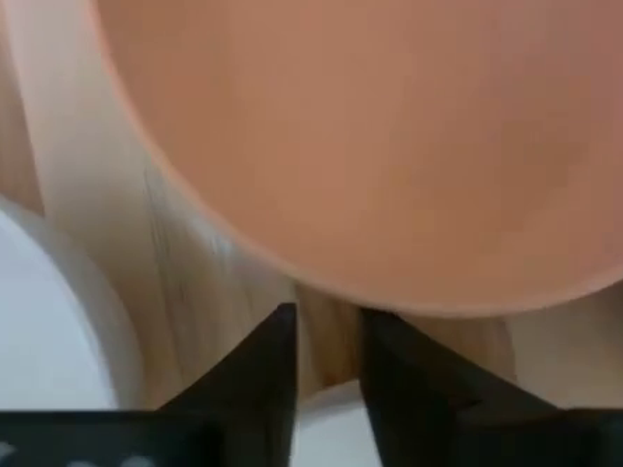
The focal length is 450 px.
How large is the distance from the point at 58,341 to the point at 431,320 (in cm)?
14.3

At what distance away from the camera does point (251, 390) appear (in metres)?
0.063

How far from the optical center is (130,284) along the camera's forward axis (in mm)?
180

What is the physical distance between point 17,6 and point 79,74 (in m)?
0.039

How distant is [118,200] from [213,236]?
42 mm

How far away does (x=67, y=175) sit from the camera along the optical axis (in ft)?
0.590

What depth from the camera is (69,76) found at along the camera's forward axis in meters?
0.179

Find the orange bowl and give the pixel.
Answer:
[417,126]

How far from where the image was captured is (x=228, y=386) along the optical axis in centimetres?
6.4

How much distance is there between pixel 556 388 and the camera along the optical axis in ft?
0.583

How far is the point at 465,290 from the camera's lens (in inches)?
4.09

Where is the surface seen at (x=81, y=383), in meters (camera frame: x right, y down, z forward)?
(-0.085, 0.056, 0.160)

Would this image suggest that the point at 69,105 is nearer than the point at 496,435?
No

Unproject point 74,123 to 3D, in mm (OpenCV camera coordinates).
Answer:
(-97, -45, 179)

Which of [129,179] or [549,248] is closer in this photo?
[549,248]

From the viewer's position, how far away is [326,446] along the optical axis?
4.48 inches

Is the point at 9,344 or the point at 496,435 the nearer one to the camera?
the point at 496,435
